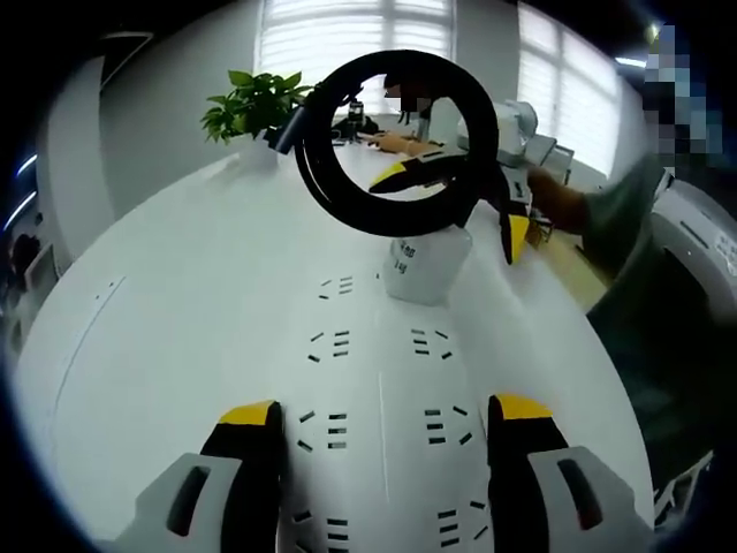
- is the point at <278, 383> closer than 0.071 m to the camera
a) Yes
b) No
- b
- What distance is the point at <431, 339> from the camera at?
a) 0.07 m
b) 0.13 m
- b
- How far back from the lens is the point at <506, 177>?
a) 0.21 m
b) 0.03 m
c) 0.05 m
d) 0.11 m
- a
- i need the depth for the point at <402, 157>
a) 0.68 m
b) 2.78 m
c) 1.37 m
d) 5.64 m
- a
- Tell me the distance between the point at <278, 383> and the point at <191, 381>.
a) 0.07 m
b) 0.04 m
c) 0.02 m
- a
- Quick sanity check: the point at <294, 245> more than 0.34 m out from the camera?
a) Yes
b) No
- b
